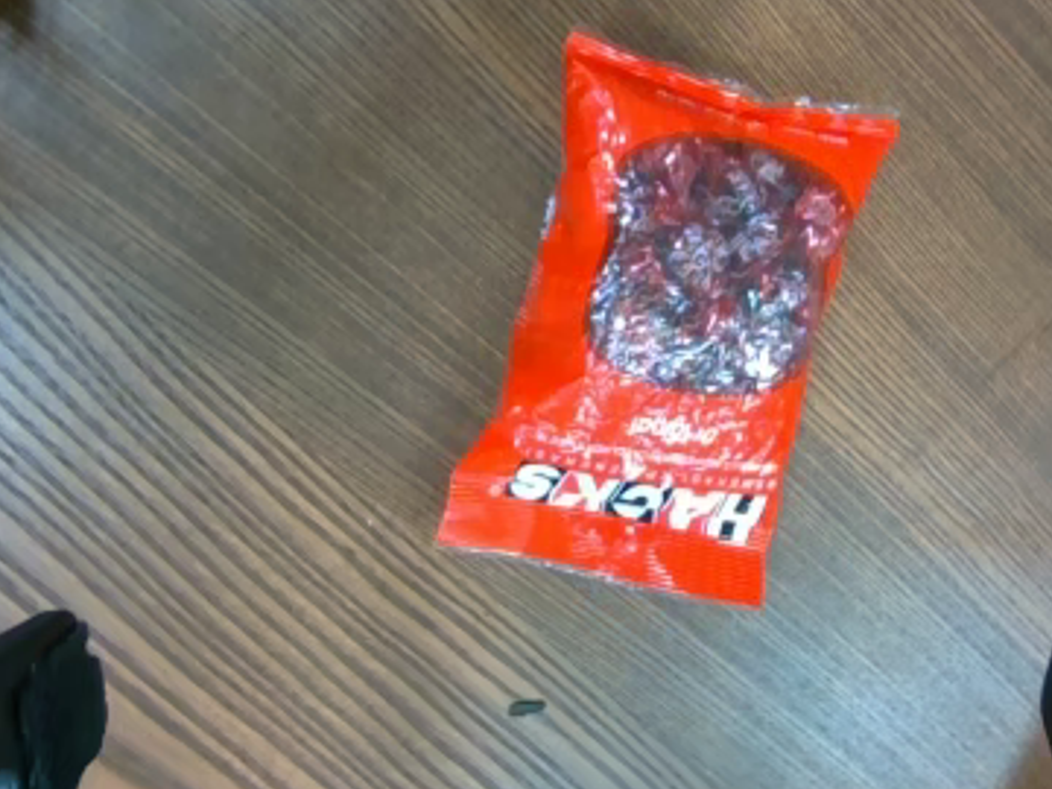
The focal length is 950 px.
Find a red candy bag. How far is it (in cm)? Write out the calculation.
Position in the image: (615, 483)
Edge pixels: (602, 574), (732, 88)
Size in the image = √((732 − 602)² + (574 − 88)²) = 503 px
Real size ≈ 15.9 cm
Distance = focal length × real size ÷ size in the image = 950 × 15.9 ÷ 503 = 30.0 cm
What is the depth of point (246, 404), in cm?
29.7
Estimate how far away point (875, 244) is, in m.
0.325
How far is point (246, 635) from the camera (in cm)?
31.1
